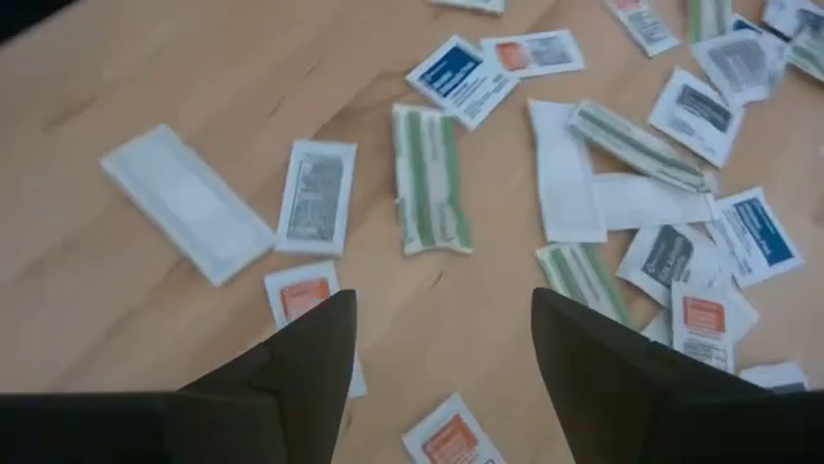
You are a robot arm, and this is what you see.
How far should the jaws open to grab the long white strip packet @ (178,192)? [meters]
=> 0.035 m
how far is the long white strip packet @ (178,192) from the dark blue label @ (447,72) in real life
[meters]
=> 0.159 m
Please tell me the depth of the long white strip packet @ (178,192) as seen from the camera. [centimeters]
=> 19.6 cm
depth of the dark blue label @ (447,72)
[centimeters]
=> 24.4 cm
